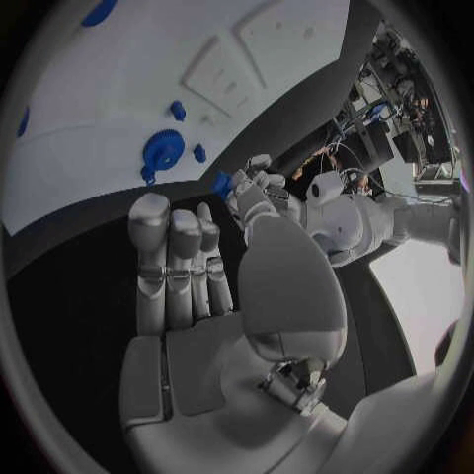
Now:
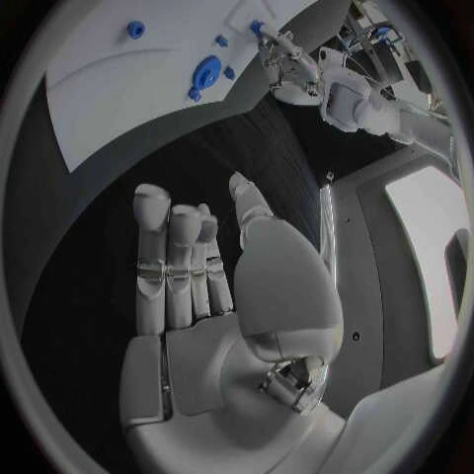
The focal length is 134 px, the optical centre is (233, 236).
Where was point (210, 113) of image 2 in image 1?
[184, 189]
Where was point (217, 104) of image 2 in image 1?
[192, 181]
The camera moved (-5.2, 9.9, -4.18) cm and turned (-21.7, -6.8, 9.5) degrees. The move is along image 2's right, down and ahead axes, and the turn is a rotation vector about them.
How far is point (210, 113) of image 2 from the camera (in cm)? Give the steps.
Same point in image 1: (184, 189)
Lens distortion: too large to triangulate
Estimated depth ≈ 34.2 cm
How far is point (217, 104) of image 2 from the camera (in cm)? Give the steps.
Same point in image 1: (192, 181)
Lens distortion: too large to triangulate
Estimated depth ≈ 32.4 cm
